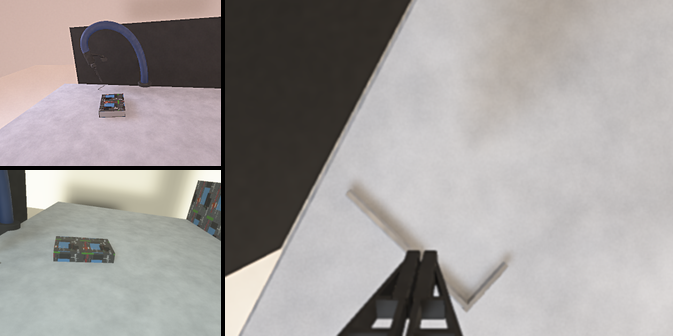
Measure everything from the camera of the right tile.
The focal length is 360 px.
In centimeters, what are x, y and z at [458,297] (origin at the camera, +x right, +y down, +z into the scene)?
(0.5, 6.1, 16.9)

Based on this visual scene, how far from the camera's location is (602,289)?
0.586 feet

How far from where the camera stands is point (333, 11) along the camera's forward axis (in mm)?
639

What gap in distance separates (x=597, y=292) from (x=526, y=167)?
7.4 centimetres

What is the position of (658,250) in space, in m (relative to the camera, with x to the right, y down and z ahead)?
(0.110, 0.043, 0.182)

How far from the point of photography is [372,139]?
0.171 m

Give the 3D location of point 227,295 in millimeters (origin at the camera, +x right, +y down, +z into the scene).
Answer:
(-619, 358, 1047)

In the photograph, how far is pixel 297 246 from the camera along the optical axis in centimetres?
16.7

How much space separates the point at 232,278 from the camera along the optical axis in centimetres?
104.9

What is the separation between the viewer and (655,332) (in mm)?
180

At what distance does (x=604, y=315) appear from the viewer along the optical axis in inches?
7.02

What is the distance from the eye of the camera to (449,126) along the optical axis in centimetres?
17.4

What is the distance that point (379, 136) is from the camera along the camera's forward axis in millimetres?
171
